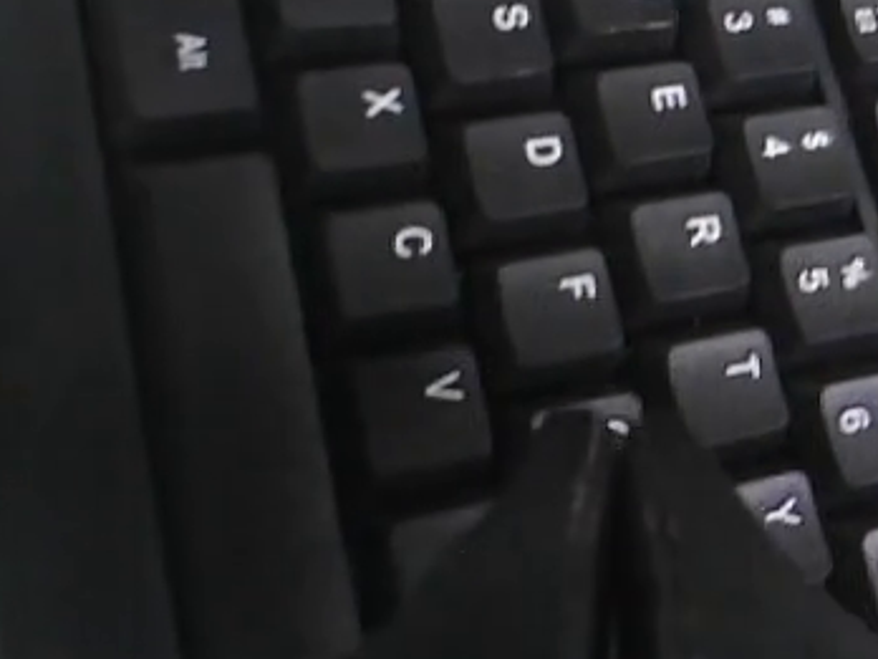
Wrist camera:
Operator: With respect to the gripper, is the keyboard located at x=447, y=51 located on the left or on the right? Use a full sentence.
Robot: The keyboard located at x=447, y=51 lies to the gripper's left.
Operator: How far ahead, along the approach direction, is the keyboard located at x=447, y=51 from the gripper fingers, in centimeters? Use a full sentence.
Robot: The fingertips would draw even with the keyboard located at x=447, y=51 after a forward move of 5.8 centimeters.
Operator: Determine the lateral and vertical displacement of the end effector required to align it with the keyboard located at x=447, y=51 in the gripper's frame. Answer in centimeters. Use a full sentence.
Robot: The sideways and vertical offset from the gripper's axis to the keyboard located at x=447, y=51 is 2.1 centimeters to the left and 3.7 centimeters up.
